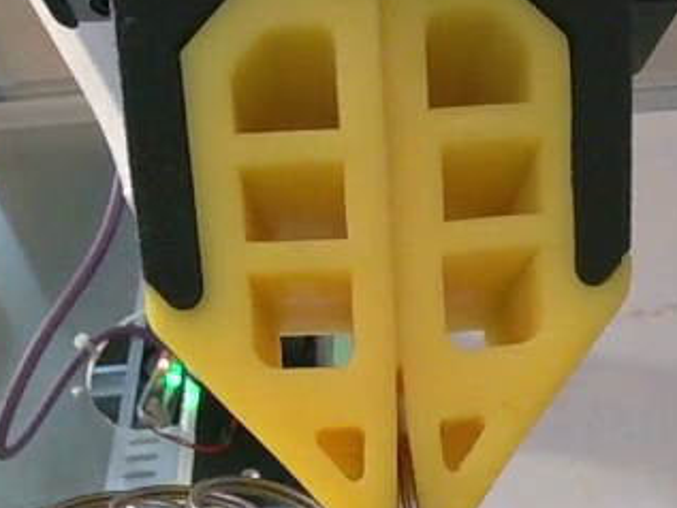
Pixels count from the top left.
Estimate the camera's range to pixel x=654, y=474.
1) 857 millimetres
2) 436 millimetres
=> 2) 436 millimetres
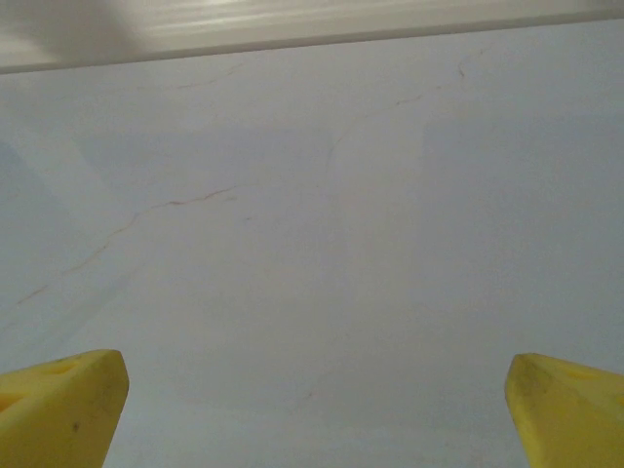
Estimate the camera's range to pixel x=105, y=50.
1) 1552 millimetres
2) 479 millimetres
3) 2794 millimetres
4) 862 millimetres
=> 2) 479 millimetres
